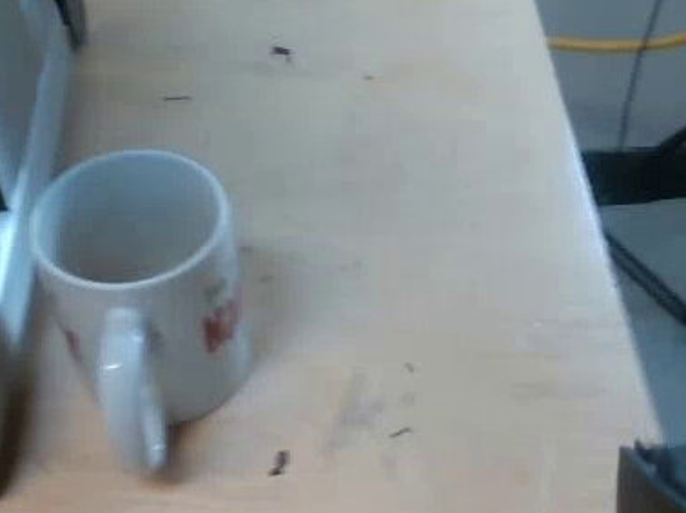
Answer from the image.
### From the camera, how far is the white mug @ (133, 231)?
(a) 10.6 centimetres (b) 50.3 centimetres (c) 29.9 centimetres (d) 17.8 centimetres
b

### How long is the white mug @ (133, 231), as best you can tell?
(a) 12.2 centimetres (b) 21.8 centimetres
a

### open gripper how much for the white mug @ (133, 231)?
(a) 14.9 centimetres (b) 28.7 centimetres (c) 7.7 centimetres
c

